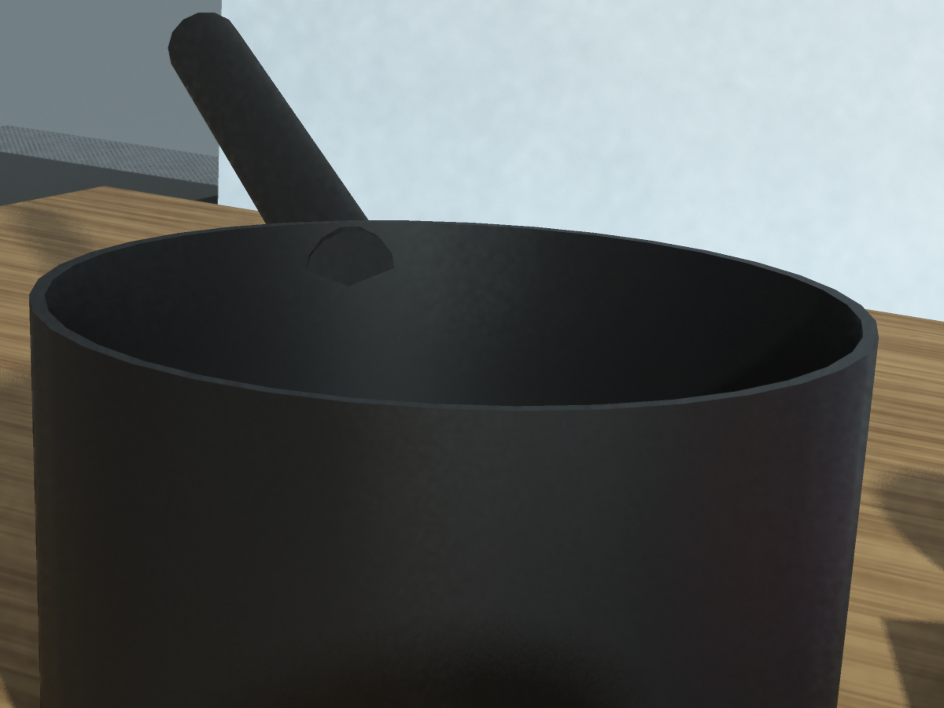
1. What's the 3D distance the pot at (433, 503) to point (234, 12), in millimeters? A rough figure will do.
823
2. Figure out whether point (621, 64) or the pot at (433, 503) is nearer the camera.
pot at (433, 503)
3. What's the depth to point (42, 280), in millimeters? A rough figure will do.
496
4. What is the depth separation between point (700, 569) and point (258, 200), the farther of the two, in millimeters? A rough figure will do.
178
